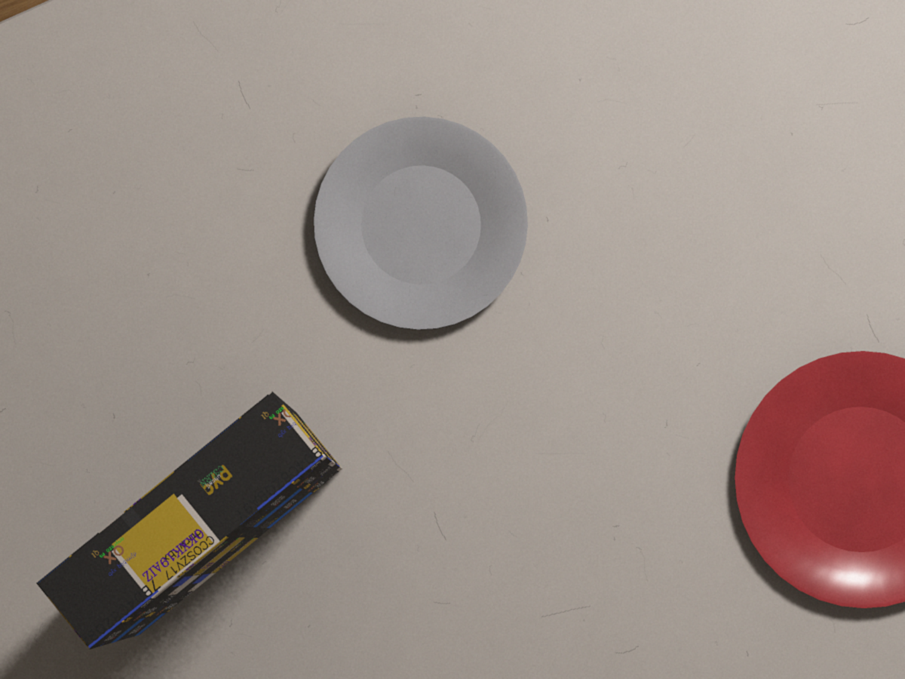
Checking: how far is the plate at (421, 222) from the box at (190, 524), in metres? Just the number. 0.40
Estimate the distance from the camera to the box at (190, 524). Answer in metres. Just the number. 1.76
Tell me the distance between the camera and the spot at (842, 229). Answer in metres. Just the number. 2.07
